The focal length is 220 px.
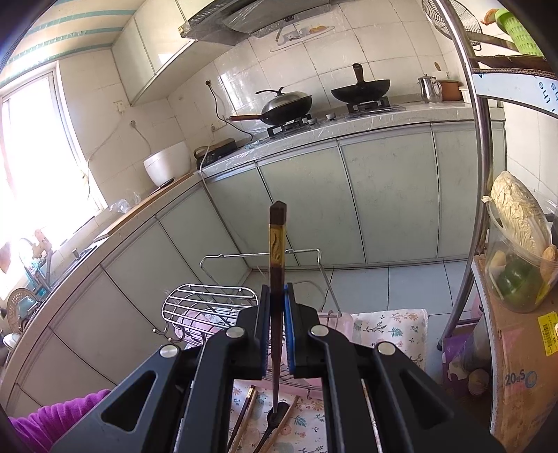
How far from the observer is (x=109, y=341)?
1.956ft

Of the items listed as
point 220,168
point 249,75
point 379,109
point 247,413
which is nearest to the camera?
point 247,413

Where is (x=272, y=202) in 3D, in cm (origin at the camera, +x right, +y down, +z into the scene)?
(-2.8, -17.4, 106.7)

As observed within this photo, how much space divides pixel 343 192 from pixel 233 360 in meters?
0.911

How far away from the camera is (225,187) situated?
1113mm

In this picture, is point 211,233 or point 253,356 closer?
point 253,356

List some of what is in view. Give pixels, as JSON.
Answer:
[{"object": "metal shelf pole", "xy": [483, 174]}, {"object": "wire dish rack", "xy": [209, 299]}, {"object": "gold band", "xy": [277, 244]}, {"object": "purple sleeve", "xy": [52, 414]}, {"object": "cardboard box", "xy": [523, 365]}]

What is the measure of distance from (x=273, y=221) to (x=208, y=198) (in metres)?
1.183

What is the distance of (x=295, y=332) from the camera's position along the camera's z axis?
81mm

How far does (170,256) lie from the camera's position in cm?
94.1

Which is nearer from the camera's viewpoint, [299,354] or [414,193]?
[299,354]

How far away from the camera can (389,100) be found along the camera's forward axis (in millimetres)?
963

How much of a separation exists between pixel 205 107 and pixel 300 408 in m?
1.844

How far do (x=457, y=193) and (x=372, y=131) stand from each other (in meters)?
0.459

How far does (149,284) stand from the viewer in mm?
818

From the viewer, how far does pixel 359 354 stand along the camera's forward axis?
7.0cm

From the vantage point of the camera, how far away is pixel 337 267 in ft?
3.906

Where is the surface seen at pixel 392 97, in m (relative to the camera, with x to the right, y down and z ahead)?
(0.683, -0.833, 0.941)
